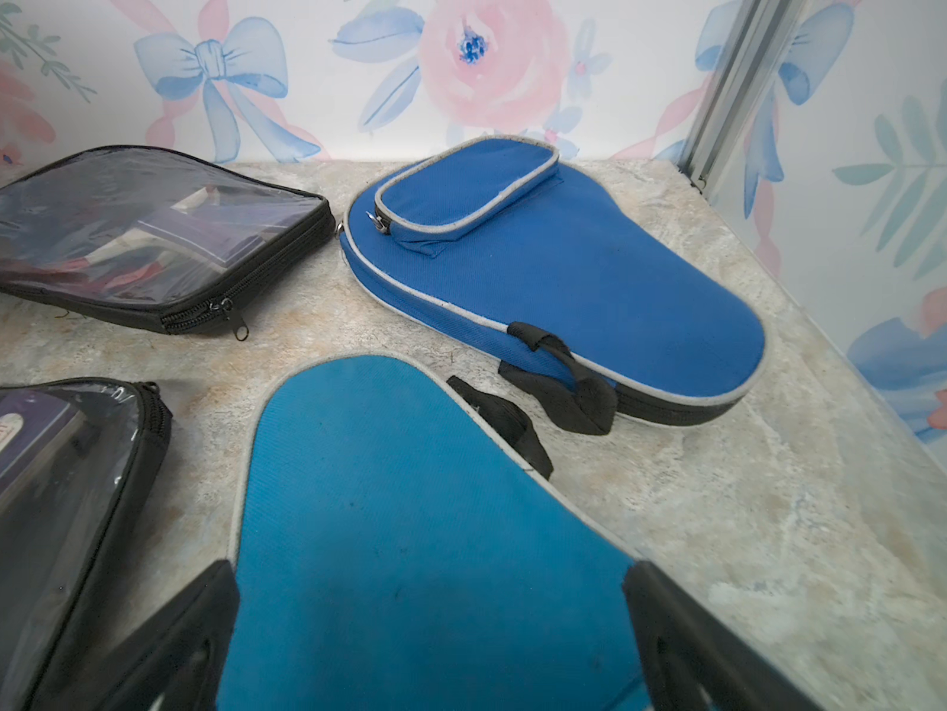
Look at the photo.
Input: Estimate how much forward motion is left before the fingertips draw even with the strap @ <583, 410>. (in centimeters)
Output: approx. 11.6 cm
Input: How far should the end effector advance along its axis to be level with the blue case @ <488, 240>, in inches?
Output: approx. 8.7 in
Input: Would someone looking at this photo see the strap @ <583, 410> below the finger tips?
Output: no
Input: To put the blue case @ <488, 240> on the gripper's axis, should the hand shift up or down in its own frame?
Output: up
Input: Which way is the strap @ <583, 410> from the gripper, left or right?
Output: right
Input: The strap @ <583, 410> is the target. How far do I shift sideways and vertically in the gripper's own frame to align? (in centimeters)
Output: 7.2 cm right / 3.2 cm down
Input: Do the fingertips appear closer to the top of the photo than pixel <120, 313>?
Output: no
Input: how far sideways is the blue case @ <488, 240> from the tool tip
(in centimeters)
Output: 2.8 cm right
